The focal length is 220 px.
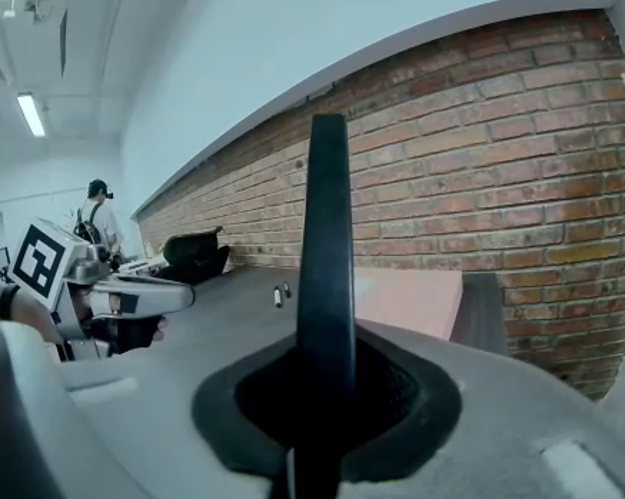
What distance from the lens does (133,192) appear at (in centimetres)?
266.5

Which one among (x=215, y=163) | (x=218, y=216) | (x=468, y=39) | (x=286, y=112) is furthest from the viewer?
(x=218, y=216)

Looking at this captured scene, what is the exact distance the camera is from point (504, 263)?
47.2cm

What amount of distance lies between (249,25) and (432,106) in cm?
79.5

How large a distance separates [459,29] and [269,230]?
1.03 m

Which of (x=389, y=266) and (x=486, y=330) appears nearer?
(x=486, y=330)

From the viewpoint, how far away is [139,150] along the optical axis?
6.617 ft

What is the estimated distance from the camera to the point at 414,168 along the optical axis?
1.798 ft

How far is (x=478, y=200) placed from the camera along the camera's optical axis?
0.47m

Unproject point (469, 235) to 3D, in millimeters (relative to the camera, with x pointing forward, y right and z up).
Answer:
(511, 432, 26)

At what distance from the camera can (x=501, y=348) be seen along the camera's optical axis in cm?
27.5

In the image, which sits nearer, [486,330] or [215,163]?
[486,330]

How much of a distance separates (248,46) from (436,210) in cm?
93.2

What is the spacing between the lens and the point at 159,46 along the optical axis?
122.4cm

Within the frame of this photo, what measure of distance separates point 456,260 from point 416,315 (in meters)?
0.31

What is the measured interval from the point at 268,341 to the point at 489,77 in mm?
858

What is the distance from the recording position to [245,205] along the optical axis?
43.12 inches

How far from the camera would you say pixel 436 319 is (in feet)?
1.08

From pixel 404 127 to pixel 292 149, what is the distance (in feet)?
1.46

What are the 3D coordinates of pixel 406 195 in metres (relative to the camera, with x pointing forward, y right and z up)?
(0.587, 0.278, 0.155)

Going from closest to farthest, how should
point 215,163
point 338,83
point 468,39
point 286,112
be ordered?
point 468,39, point 338,83, point 286,112, point 215,163

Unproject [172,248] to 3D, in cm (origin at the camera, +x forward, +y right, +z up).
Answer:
(90.8, -63.1, -1.1)

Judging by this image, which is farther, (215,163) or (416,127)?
(215,163)
